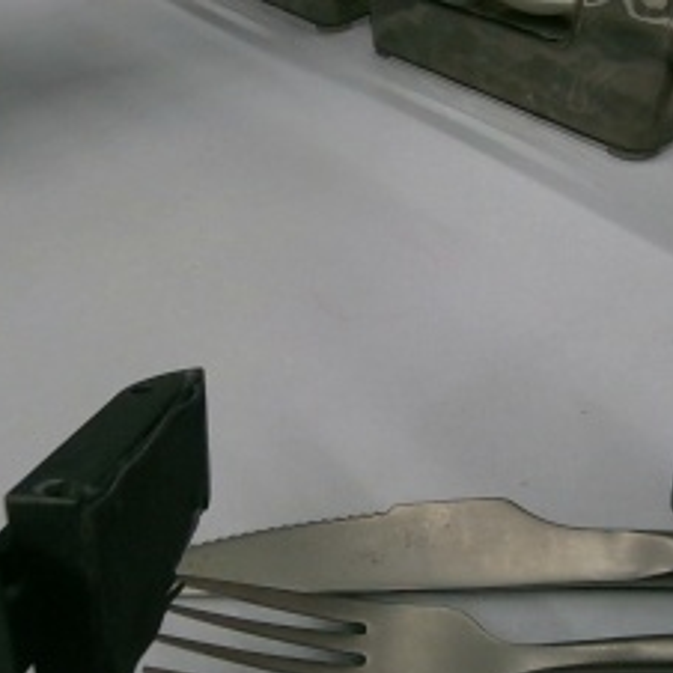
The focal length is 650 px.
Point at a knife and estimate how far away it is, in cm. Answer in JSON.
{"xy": [471, 543], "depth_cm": 13.7}
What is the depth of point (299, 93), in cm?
28.3
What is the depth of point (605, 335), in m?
0.173
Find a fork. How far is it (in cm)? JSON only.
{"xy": [403, 641], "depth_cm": 12.5}
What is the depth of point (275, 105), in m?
0.279
